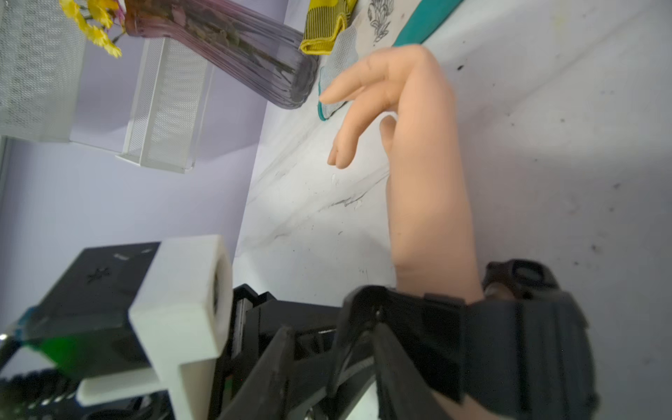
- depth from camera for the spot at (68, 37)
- 0.364 m
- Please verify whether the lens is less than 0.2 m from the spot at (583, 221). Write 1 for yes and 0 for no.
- 1
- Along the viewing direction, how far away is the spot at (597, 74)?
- 0.104 m
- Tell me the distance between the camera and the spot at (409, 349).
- 0.090 m
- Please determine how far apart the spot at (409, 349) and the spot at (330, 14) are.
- 0.341 m
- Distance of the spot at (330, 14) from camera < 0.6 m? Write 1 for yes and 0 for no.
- 1
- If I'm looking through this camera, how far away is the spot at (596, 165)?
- 0.100 m
